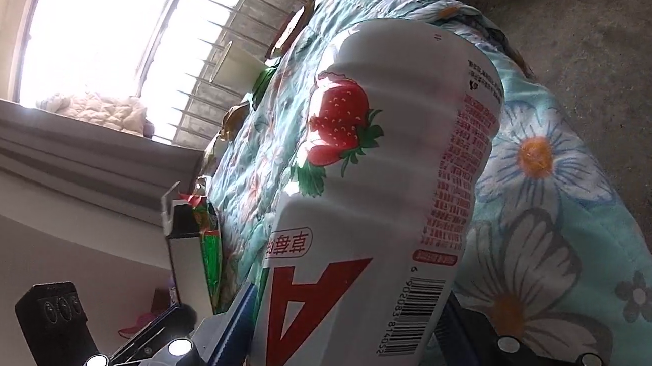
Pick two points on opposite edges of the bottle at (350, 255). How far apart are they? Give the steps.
Actual size ≈ 5.4 cm
Edge pixels: (271, 233), (451, 285)
Apparent size = sqrt((451 - 271)^2 + (285 - 233)^2) = 187 px
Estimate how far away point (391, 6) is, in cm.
21.6
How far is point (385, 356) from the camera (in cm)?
8.2
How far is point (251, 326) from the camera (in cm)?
10.0
